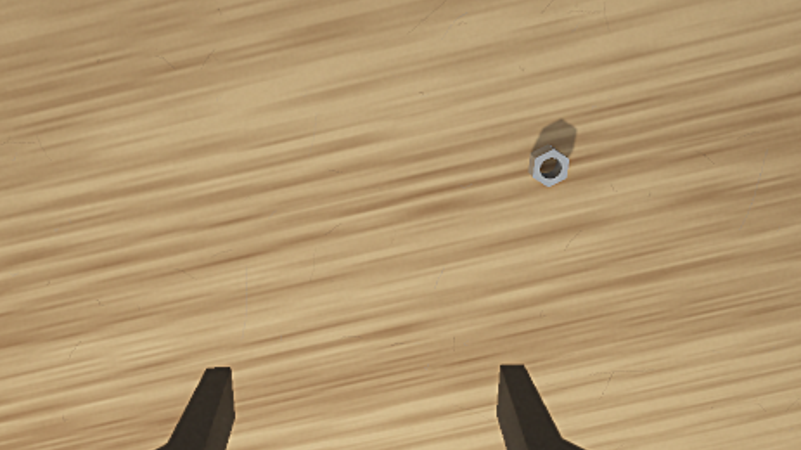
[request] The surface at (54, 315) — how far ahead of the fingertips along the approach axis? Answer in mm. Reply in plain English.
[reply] Along the tool axis, the surface at (54, 315) sits beyond the tool tip by 150 mm.
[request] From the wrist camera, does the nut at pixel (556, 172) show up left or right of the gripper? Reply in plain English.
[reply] To bring the tool in line with the nut at pixel (556, 172), nudge it right.
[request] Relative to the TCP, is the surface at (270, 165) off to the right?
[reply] No.
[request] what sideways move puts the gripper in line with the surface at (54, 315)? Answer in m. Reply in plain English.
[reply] To be in line with the surface at (54, 315), the fingertips should slide 0.156 m left.
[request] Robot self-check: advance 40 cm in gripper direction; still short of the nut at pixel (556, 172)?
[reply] No.
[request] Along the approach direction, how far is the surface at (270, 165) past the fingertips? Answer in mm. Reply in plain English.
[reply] In the gripper's forward direction, the gap from the tips to the surface at (270, 165) measures 151 mm.
